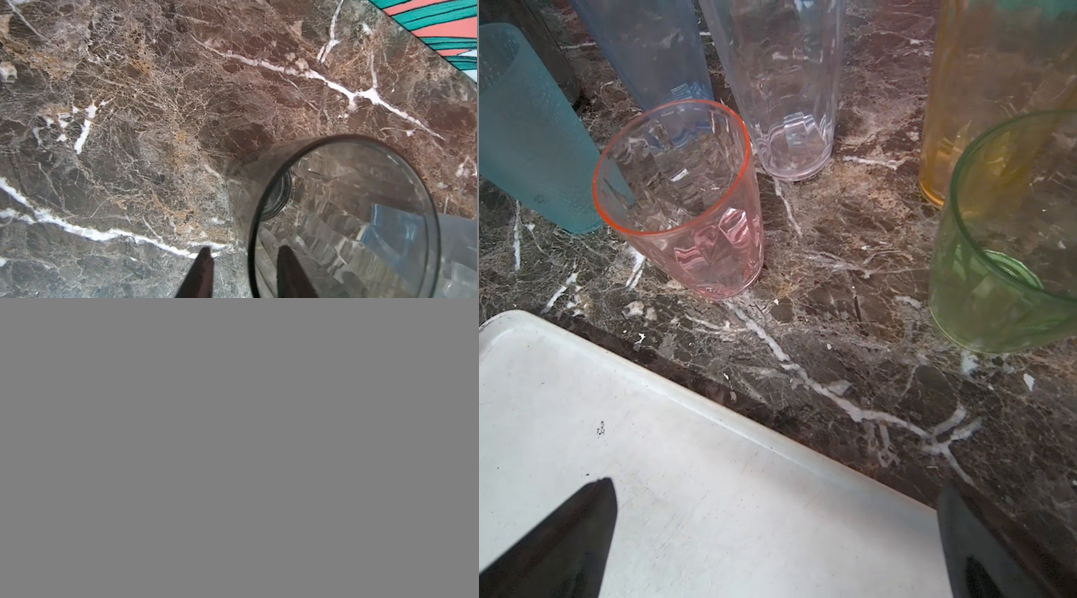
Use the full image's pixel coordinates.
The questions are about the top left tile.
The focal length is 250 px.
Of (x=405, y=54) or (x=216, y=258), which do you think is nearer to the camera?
(x=216, y=258)

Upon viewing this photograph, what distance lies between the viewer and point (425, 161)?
0.27 meters

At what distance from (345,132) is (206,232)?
0.535 feet

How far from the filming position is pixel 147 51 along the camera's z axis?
212 millimetres

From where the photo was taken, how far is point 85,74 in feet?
0.67

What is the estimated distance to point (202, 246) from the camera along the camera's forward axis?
0.23m

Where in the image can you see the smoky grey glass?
(344,233)

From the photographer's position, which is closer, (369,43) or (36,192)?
(36,192)

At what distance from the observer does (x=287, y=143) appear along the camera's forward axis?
9.45 inches

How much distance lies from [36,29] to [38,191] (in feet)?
0.40

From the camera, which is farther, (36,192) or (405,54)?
(405,54)

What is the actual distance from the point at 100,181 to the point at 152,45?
0.381 ft

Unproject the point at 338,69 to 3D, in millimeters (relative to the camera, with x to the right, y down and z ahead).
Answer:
(104, -78, 247)

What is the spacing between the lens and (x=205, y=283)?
0.264 feet

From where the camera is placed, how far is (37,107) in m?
0.20

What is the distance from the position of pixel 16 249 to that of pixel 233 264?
170mm

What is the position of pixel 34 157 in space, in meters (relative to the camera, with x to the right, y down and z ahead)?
(-0.161, 0.005, 0.200)

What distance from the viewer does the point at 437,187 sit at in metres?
0.28
